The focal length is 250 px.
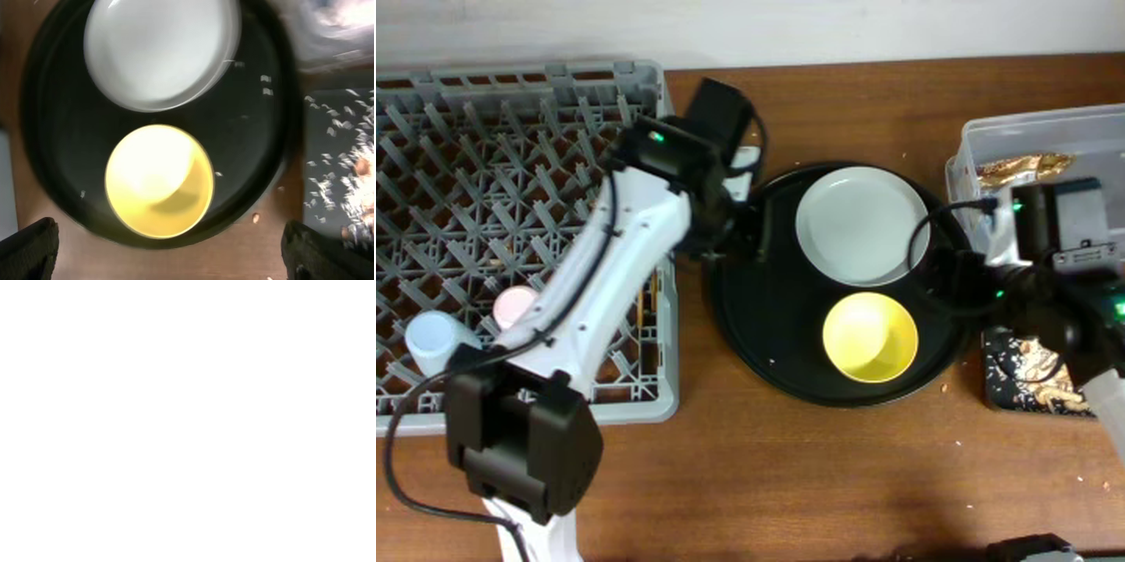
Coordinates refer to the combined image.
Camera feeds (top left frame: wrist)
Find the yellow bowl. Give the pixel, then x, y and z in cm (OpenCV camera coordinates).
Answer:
(155, 183), at (-3.8, 5.3, 30.7)

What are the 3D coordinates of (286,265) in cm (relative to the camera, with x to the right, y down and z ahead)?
(3.6, 4.6, 9.4)

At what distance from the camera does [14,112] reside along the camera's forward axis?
368 millimetres

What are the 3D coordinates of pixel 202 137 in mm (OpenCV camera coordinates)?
(18, -2, 306)

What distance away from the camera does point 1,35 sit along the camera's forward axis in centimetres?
37.5

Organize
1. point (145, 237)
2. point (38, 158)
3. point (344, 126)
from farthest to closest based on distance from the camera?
point (38, 158) → point (145, 237) → point (344, 126)

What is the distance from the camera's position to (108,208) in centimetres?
33.1

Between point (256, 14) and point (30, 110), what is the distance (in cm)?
32.7

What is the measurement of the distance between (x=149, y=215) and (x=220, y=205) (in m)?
0.086

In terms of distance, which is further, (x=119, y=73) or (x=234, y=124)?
(x=119, y=73)

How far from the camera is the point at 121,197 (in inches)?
11.55

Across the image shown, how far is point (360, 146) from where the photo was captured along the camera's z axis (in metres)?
0.274

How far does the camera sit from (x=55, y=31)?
1.111ft

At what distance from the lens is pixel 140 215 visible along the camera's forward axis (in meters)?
0.299

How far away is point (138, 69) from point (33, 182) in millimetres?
230

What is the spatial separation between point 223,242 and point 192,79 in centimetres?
20.0

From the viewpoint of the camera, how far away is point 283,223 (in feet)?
0.952

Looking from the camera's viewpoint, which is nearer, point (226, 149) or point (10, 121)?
point (226, 149)
